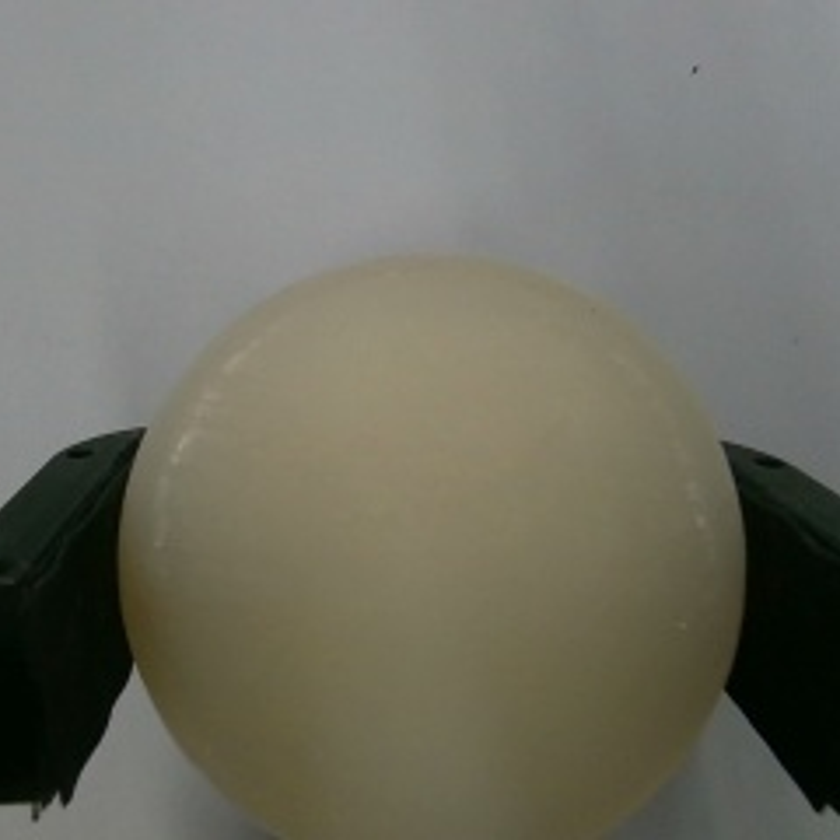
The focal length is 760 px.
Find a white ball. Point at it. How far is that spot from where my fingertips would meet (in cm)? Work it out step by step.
Where the fingertips would meet: pixel (394, 478), depth ≈ 11.2 cm
White ball: pixel (432, 533), depth ≈ 6.8 cm
Forward = object depth - fingertip depth = 6.8 - 11.2 = -4.4 cm
Right of the fingertips ≈ 0.0 cm
Down from the fingertips ≈ 0.2 cm
Distance = sqrt(forward^2 + right^2 + down^2) = sqrt((-4.4)^2 + 0.0^2 + 0.2^2) = 4.4 cm
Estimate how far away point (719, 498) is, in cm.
7.1
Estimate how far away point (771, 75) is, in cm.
10.9
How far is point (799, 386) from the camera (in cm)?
10.7
